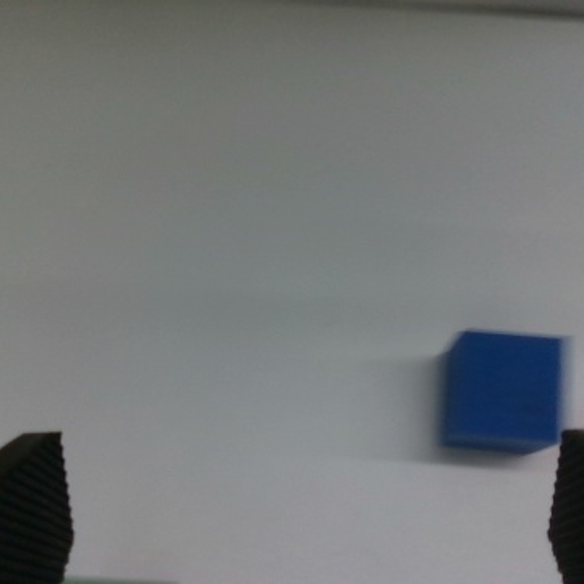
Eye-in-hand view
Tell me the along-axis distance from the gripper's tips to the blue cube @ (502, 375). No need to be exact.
9 in or so.
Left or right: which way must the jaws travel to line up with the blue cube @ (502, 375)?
Looks like right.
